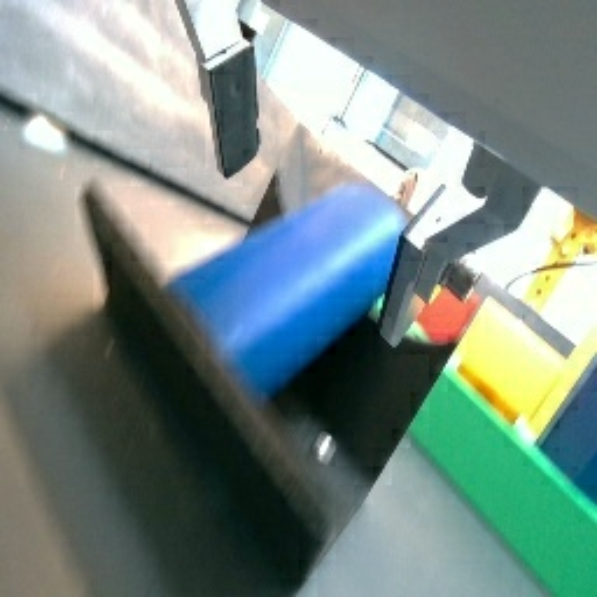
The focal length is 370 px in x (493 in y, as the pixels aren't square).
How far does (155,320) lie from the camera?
4.55 inches

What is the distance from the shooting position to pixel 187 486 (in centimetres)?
11.6

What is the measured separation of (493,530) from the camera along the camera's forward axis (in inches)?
10.03

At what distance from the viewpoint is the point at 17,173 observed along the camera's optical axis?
0.643 ft

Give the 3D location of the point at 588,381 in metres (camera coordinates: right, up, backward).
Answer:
(0.211, -0.044, -0.256)

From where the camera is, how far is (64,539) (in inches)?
3.29

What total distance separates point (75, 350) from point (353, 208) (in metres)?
0.118

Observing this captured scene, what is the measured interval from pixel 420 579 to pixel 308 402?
0.256 ft

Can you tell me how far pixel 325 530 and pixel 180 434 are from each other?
67mm

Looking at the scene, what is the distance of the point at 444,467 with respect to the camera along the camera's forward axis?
274mm

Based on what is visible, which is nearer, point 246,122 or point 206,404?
point 206,404

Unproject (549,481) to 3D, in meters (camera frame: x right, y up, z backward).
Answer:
(0.172, -0.092, -0.241)

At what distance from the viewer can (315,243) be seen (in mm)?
143

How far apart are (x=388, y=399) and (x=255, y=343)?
8.6 centimetres

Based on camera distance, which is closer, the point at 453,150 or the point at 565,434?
the point at 565,434

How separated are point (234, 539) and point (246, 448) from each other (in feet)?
0.099

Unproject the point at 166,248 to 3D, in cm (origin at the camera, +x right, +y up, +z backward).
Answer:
(-8.7, 2.6, -25.3)

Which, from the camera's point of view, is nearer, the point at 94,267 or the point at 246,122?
the point at 246,122

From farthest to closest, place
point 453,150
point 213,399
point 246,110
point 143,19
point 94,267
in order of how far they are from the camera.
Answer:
point 453,150 → point 143,19 → point 94,267 → point 246,110 → point 213,399

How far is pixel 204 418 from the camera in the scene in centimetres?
11.4

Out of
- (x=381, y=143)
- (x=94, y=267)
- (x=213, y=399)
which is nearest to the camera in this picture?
(x=213, y=399)

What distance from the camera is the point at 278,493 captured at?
93mm

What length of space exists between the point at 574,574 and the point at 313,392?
0.648 ft
